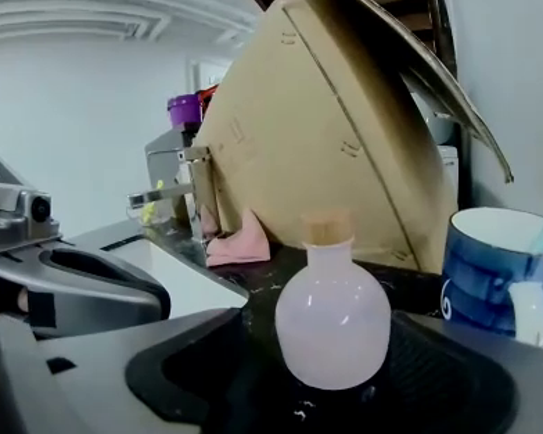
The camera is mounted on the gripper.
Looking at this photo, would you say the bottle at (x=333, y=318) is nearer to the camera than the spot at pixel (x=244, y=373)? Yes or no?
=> Yes.
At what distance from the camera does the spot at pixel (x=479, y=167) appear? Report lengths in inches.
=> Depth: 29 in.
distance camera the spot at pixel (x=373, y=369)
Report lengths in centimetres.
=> 11 cm or so.
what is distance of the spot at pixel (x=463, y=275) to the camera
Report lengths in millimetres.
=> Maybe 80 mm.
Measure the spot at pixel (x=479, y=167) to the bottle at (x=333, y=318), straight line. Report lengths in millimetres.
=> Somewhere around 1265 mm.
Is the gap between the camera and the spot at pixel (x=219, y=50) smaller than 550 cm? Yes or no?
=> Yes.
